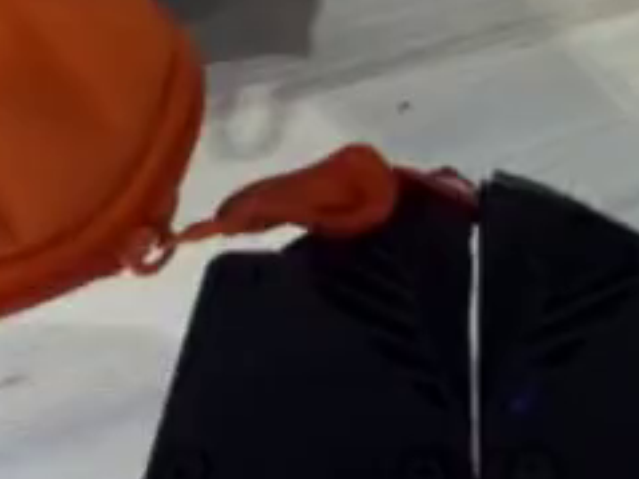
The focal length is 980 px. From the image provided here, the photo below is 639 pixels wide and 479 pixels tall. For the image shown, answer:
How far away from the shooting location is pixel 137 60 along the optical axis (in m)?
0.159

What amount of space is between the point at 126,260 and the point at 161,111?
0.080 ft

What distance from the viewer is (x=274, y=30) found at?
23.0 cm

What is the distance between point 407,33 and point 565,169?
0.086m

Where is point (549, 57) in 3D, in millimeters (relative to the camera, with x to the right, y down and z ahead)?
(63, -50, 262)

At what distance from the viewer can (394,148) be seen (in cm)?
27.1

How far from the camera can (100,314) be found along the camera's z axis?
0.284 meters

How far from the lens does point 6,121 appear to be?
147 millimetres

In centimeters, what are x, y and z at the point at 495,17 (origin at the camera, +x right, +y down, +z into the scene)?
(4.5, -5.7, 24.5)

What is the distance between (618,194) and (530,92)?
69 mm

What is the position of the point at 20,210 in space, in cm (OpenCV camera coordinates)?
(-4.1, -0.5, 14.6)

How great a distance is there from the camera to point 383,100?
0.839ft

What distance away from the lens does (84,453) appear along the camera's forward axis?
1.083ft

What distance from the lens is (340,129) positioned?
0.851ft

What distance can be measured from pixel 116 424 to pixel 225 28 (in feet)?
0.493

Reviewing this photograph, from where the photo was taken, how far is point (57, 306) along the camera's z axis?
0.907 ft
